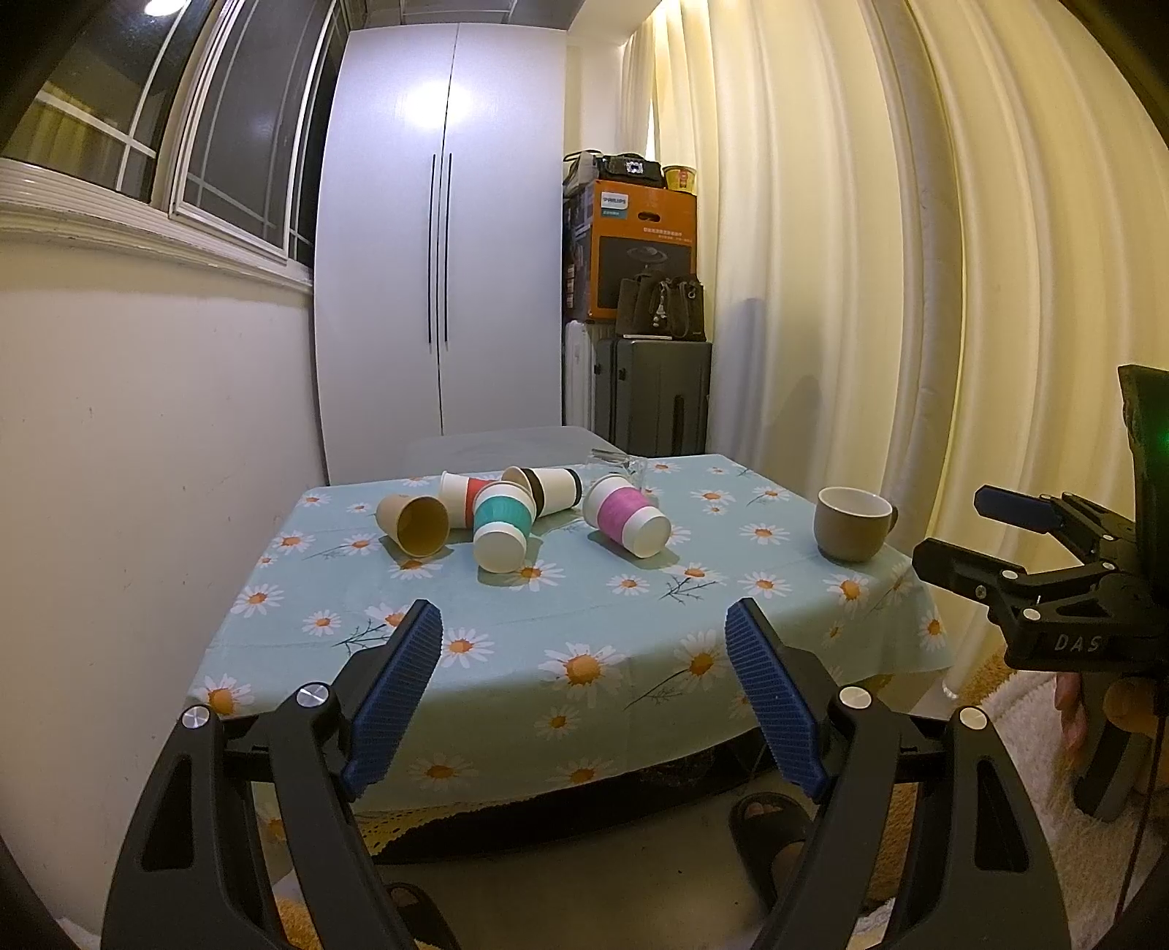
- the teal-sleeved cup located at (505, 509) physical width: 61 millimetres
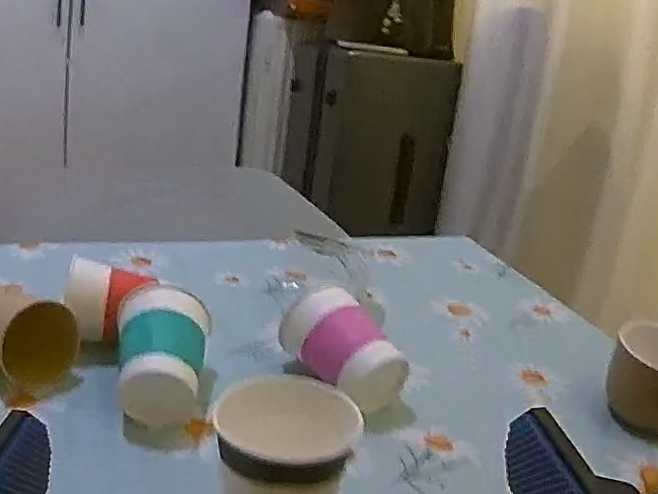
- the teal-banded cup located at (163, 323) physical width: 60 millimetres
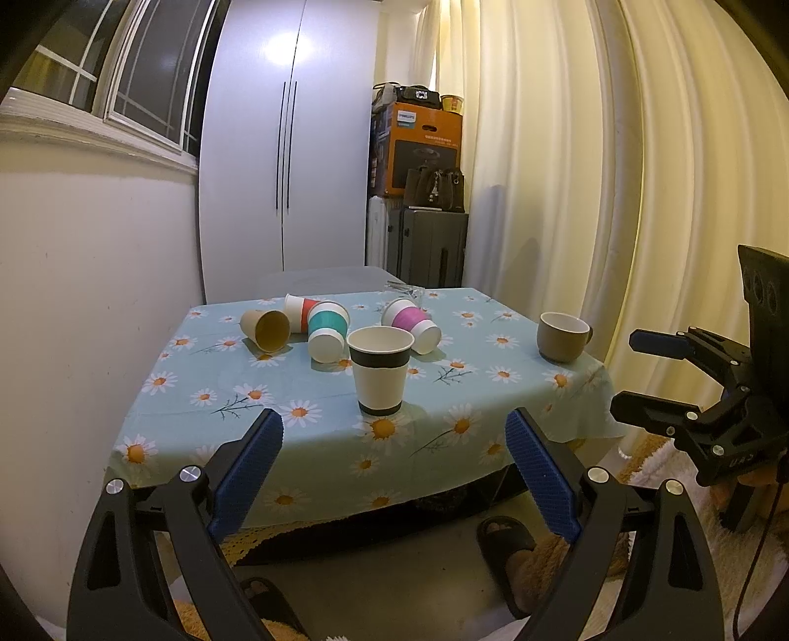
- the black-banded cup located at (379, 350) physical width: 59 millimetres
